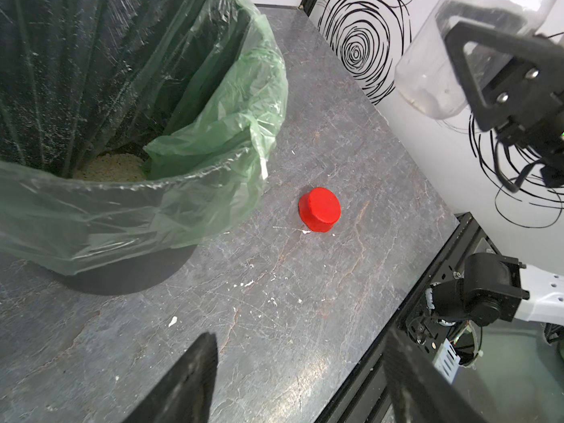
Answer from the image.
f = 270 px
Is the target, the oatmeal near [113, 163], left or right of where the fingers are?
Left

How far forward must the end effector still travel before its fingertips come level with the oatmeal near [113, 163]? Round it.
0.24 m

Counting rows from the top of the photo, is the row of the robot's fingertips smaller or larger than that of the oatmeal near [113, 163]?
Larger

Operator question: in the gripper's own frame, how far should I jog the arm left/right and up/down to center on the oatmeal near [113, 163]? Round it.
0.22 m to the left, 0.03 m down

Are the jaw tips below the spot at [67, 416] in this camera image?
No

